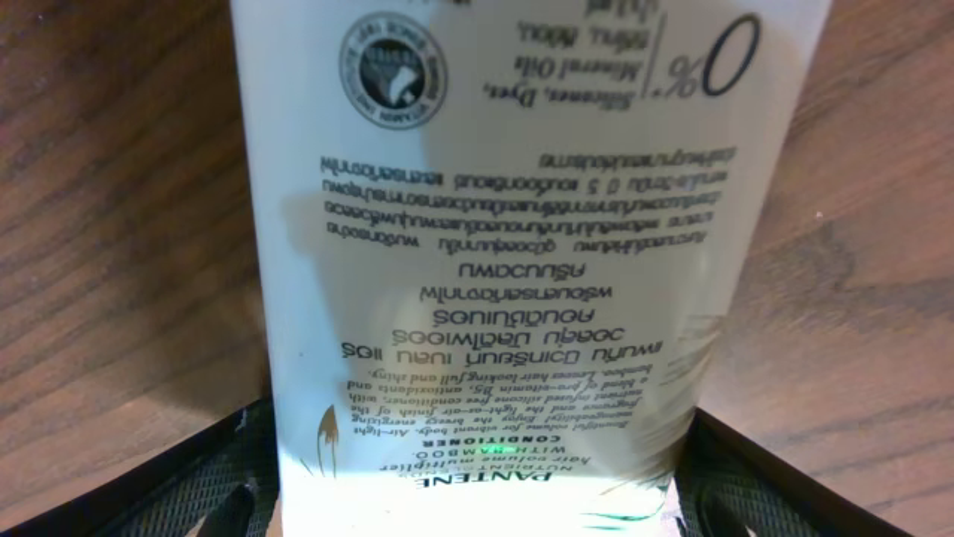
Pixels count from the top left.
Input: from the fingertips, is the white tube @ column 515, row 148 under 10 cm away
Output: yes
